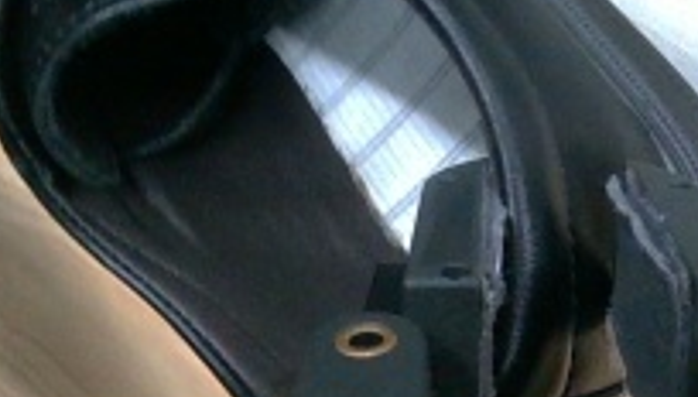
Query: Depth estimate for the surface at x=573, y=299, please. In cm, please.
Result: Depth: 10.3 centimetres.
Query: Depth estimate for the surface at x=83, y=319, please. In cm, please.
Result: Depth: 19.9 centimetres.
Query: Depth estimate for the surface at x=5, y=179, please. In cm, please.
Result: Depth: 21.7 centimetres.
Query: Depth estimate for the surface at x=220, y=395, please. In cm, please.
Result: Depth: 19.0 centimetres.
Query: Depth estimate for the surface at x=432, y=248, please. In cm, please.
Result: Depth: 8.5 centimetres.
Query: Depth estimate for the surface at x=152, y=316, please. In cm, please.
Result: Depth: 19.9 centimetres.
